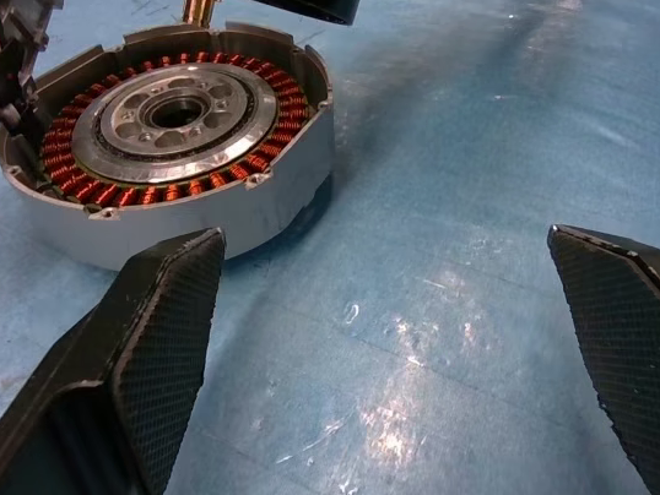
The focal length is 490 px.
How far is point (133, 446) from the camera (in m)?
0.06
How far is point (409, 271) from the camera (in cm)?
13.8
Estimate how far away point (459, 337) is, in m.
0.12
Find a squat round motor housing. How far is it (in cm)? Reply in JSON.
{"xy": [188, 128], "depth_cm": 13.7}
